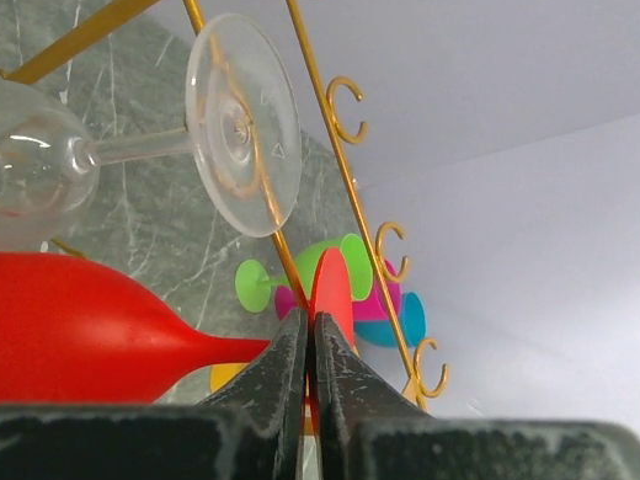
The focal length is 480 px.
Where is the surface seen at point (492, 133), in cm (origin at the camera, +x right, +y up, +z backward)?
(30.0, 18.4, -84.2)

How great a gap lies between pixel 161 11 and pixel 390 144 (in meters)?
0.444

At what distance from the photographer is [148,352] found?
175 millimetres

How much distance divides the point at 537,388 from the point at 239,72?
30.18 inches

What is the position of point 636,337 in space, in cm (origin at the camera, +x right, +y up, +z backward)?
(47.2, -14.6, -70.4)

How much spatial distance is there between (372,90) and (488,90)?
17.5 cm

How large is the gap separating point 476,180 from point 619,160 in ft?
0.754

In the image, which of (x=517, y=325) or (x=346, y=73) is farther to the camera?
(x=517, y=325)

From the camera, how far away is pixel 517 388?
774 mm

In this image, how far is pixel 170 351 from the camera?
179 millimetres

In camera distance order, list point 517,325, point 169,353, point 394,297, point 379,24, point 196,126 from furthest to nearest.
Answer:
1. point 517,325
2. point 394,297
3. point 379,24
4. point 169,353
5. point 196,126

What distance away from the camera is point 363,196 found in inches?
40.79

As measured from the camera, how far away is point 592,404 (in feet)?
2.337

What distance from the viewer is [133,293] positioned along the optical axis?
187 millimetres

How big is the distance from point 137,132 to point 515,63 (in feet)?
1.681

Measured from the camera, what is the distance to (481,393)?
0.802 m

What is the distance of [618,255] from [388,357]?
424 millimetres

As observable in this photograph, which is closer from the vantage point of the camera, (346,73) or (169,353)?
(169,353)

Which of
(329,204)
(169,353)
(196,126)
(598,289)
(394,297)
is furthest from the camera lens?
(329,204)

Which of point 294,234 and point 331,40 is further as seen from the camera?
point 294,234

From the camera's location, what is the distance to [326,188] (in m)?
0.906

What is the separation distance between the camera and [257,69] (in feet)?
0.548

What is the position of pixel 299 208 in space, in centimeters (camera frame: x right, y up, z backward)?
(-3.4, 5.2, -81.4)
